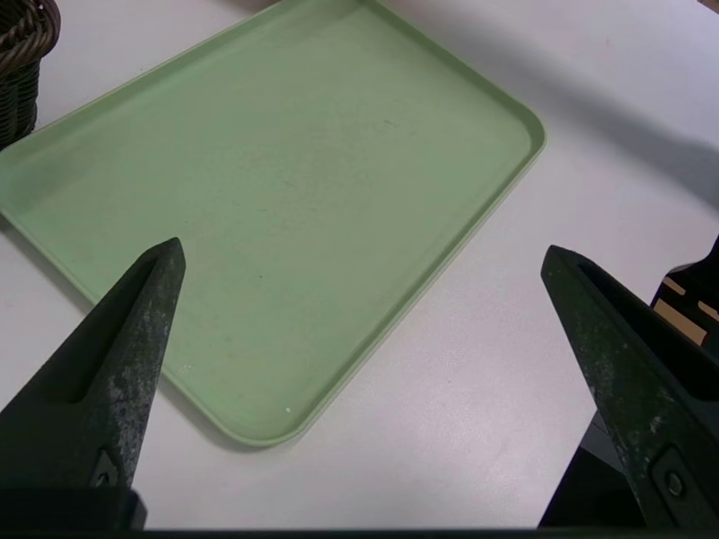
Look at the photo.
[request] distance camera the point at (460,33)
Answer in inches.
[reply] 19.8in.
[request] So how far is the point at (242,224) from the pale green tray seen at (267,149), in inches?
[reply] 2.9in.
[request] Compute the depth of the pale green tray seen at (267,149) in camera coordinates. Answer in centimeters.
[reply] 37.3cm.
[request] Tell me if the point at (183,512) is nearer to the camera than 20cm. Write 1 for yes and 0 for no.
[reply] 0
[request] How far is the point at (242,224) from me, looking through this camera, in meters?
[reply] 0.336m.
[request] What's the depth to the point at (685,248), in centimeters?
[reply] 42.8cm.
